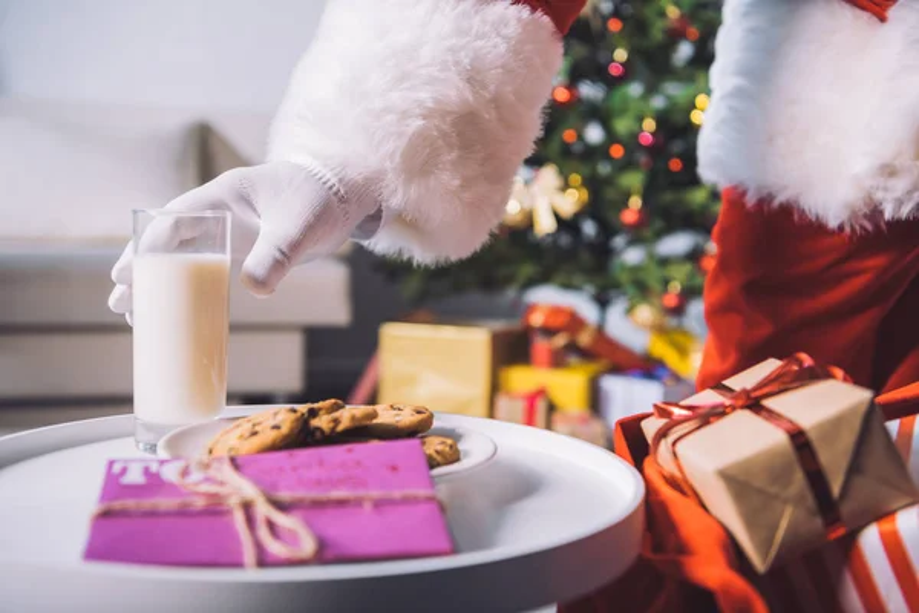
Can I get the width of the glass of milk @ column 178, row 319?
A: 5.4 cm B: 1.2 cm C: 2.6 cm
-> A
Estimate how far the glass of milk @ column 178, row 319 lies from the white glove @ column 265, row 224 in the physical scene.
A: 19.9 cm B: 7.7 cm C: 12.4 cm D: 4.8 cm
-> B
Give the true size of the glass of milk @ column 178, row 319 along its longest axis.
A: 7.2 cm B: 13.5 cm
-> B
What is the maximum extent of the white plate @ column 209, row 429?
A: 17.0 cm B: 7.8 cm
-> A
